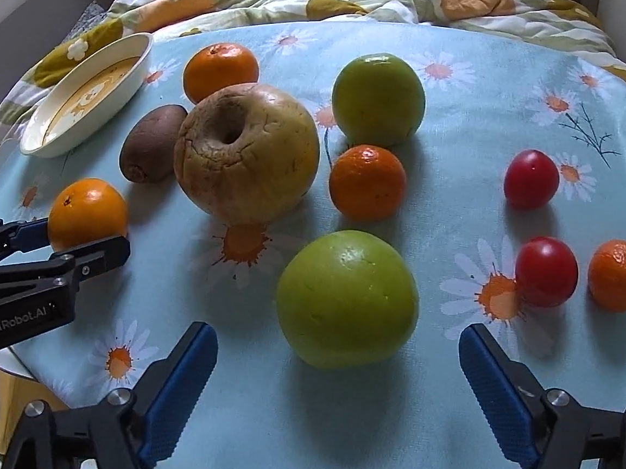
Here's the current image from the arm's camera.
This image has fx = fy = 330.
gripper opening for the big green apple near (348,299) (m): 0.05
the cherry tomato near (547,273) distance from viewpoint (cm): 12
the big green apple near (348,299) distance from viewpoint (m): 0.10
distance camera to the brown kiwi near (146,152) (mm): 184
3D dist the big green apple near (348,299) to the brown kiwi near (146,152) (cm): 17
